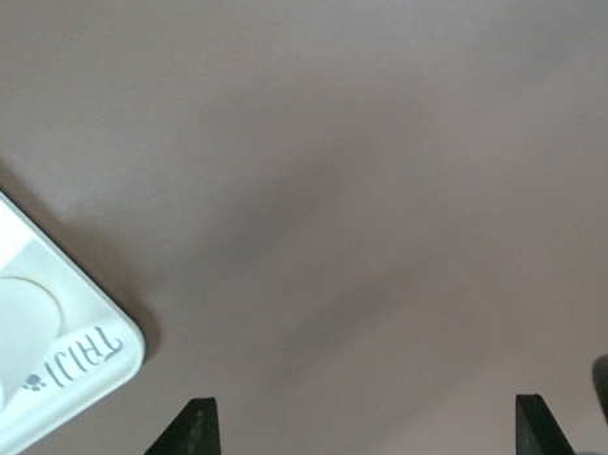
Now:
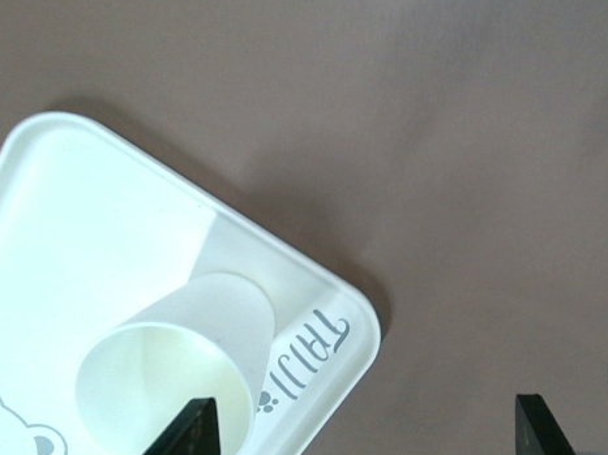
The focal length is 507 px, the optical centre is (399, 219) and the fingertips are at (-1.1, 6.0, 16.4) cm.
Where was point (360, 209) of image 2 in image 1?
[155, 266]
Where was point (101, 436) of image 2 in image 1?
out of view
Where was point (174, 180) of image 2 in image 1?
[2, 204]
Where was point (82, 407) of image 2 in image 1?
out of view
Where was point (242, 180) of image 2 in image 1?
[63, 218]
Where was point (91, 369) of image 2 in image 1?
out of view
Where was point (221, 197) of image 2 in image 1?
[41, 226]
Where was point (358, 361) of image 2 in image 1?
[119, 373]
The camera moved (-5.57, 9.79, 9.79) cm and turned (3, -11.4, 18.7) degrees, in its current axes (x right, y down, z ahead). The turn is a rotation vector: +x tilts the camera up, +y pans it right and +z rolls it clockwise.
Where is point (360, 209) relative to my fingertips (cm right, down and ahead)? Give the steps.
In image 1: (155, 266)
Lens distortion: small
Without the rotation = (155, 266) rotated by (-3, 11.4, -18.7) degrees = (296, 344)
Shift in y = 344 - 209 = 135 px
Pixels from centre = 344 - 219 = 125 px
Depth = (focal length * move down - pixels from centre * move ahead) / shift = (507 * 9.79 - 125 * 9.79) / 135 = (4963.53 - 1223.75) / 135 = 3739.78 / 135 = 27.7 cm
Right of the camera = (x - centre x) * depth / focal length = (360 - 399) * 27.7 / 507 = -2.1 cm
Down from the camera = (y - centre y) * depth / focal length = (209 - 219) * 27.7 / 507 = -0.5 cm
From the fingertips = (right, down, depth) - fingertips = (-2.1, -0.5, 27.7) - (-1.1, 6.0, 16.4) = (-1.0, -6.5, 11.3) cm
Between the fingers? no
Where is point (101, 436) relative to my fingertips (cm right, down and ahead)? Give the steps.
In image 1: out of view, so can't triangulate
Depth: about 21.3 cm
Right of the camera: about -12.7 cm
Down from the camera: about 9.2 cm
From the fingertips = (right, down, depth) - fingertips = (-12.7, 9.2, 21.3) - (-1.1, 6.0, 16.4) = (-11.6, 3.2, 4.9) cm
Between the fingers? no
